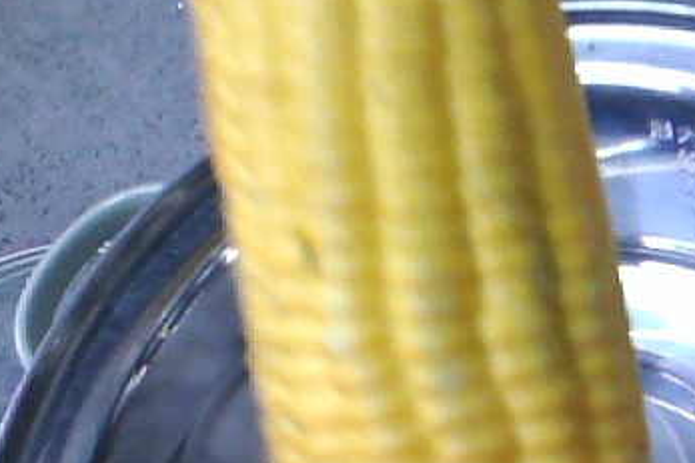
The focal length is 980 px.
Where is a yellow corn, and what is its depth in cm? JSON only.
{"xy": [403, 145], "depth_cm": 9.4}
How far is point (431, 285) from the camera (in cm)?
9.5
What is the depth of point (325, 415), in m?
0.107
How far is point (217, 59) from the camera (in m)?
0.101
